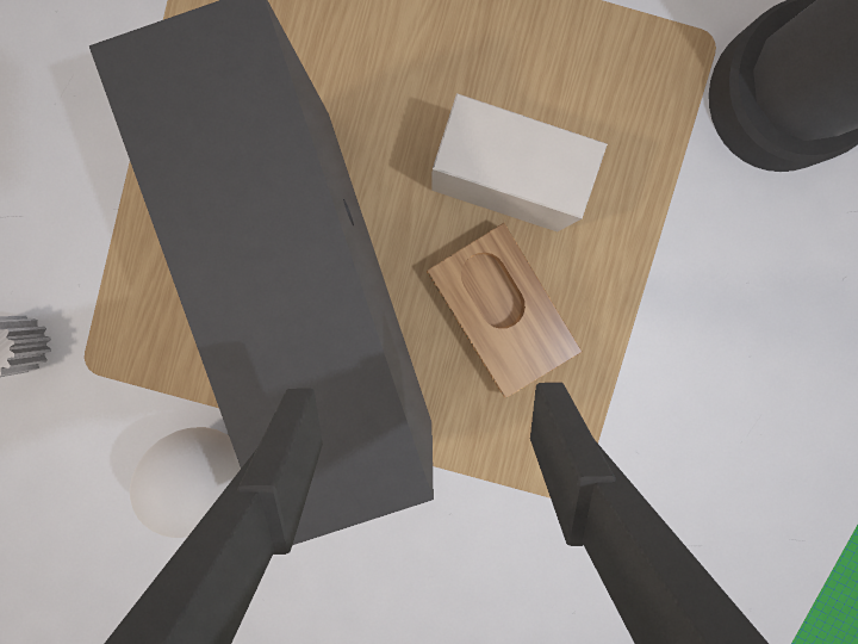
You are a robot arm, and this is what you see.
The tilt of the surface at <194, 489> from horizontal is 35 deg.
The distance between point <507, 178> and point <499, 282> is 0.062 m.
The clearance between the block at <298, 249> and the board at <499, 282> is 0.026 m.
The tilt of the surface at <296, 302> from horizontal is 0 deg.
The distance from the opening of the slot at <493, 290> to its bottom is 0.010 m.
